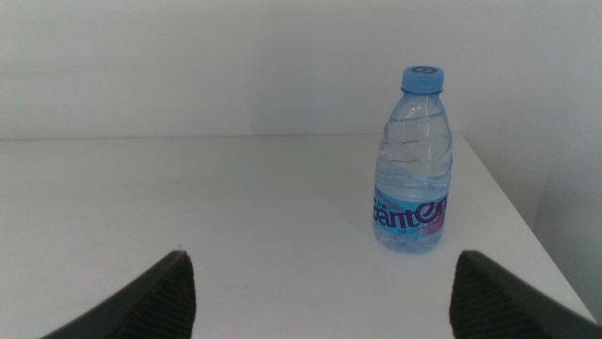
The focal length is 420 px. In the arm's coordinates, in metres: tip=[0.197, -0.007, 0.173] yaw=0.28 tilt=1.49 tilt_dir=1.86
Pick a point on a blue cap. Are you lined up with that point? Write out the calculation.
Blue cap: at (423, 76)
Going straight down, the gripper lands: below the picture
Gap right in the picture: about 0.089 m
Gap up in the picture: about 0.242 m
Picture right, in the arm's axes = (cos(yaw), sin(yaw)) = (cos(0.28), sin(0.28)) = (0.961, 0.276)
Picture up, in the arm's axes = (-sin(yaw), cos(yaw)) = (-0.276, 0.961)
Move = gap right * picture right + gap up * picture up = 0.089 * (0.961, 0.276) + 0.242 * (-0.276, 0.961) = (0.019, 0.257) m
Target = tip + move = (0.197, -0.007) + (0.019, 0.257) = (0.216, 0.250) m
Length of the move = sqrt(0.019^2 + 0.257^2) = 0.258 m
Lined up (within 0.02 m)? 0.258 >= 0.02, so no
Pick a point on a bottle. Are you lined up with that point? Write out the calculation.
Bottle: at (412, 175)
Going straight down, the gripper lands: below the picture
Gap right in the picture: about 0.085 m
Gap up in the picture: about 0.236 m
Picture right, in the arm's axes = (cos(yaw), sin(yaw)) = (cos(0.28), sin(0.28)) = (0.961, 0.276)
Picture up, in the arm's axes = (-sin(yaw), cos(yaw)) = (-0.276, 0.961)
Move = gap right * picture right + gap up * picture up = 0.085 * (0.961, 0.276) + 0.236 * (-0.276, 0.961) = (0.017, 0.250) m
Target = tip + move = (0.197, -0.007) + (0.017, 0.250) = (0.214, 0.243) m
Length of the move = sqrt(0.017^2 + 0.250^2) = 0.251 m
Lined up (within 0.02 m)? 0.251 >= 0.02, so no
